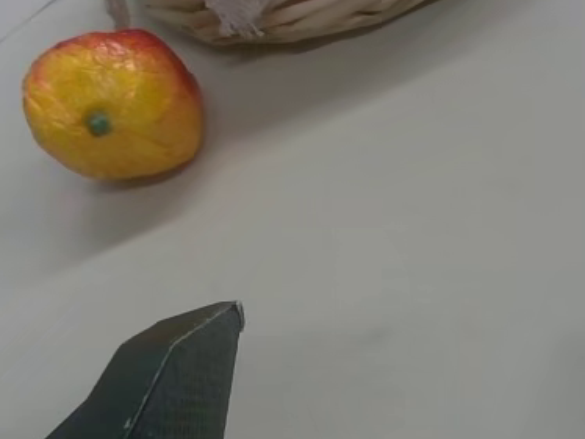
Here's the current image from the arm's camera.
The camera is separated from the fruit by 19 cm.
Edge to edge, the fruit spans 5 cm.
